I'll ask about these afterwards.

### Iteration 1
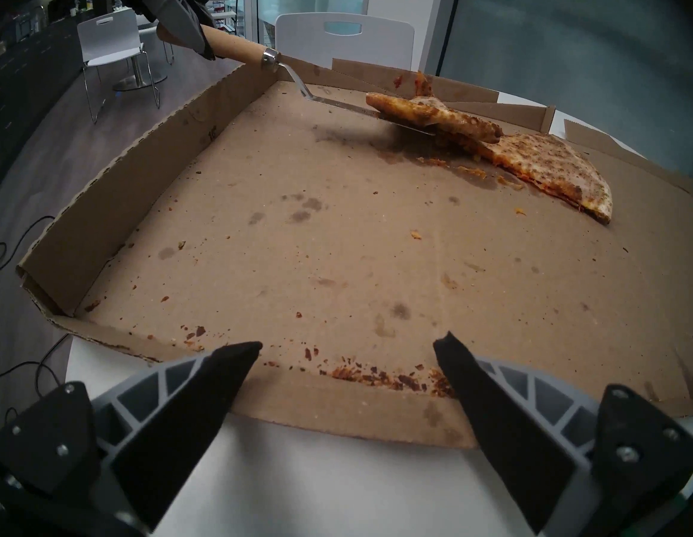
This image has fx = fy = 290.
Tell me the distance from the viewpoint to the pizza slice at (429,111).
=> About 10.2 in.
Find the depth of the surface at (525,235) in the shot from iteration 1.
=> About 8.8 in.

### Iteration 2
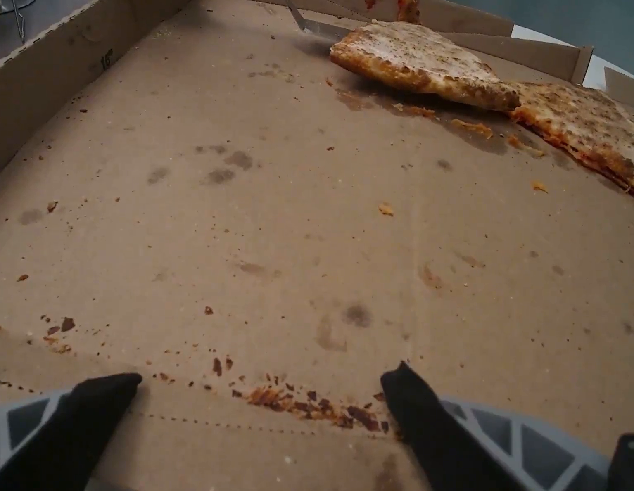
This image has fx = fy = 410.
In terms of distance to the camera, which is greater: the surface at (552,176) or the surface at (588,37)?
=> The surface at (588,37).
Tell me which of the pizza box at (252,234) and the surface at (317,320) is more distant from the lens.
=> The pizza box at (252,234).
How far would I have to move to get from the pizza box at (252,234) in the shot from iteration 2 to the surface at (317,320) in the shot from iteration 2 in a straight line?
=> About 2.0 in.

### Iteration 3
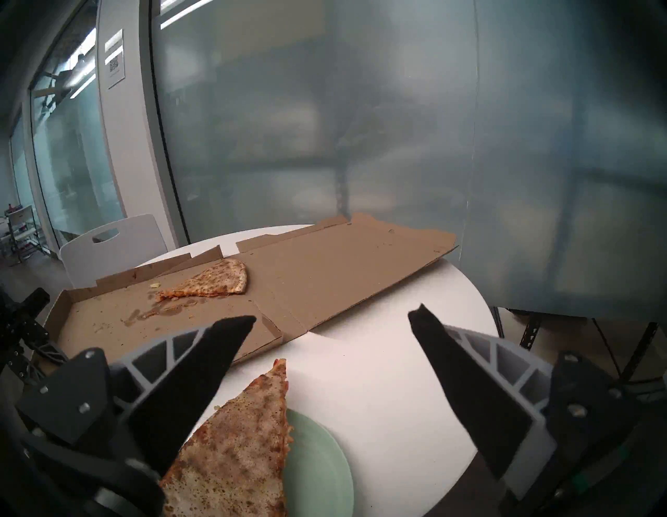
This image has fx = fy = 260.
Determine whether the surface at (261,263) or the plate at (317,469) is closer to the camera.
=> The plate at (317,469).
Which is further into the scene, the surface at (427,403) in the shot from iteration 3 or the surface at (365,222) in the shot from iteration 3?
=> The surface at (365,222) in the shot from iteration 3.
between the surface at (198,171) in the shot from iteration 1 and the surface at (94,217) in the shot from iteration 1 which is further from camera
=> The surface at (198,171) in the shot from iteration 1.
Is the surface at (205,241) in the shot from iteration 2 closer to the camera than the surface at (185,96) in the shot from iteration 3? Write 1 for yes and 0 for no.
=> 1
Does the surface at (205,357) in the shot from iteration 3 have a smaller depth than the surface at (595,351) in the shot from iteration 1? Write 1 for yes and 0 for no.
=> 1
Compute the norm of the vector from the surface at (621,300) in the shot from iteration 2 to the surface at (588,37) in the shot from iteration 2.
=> About 31.6 in.
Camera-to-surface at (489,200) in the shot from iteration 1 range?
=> About 9.9 in.
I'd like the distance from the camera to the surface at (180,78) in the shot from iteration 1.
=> About 110.2 in.
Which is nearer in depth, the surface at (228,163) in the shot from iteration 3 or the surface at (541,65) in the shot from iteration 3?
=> The surface at (541,65) in the shot from iteration 3.
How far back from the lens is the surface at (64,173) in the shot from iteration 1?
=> About 62.9 in.
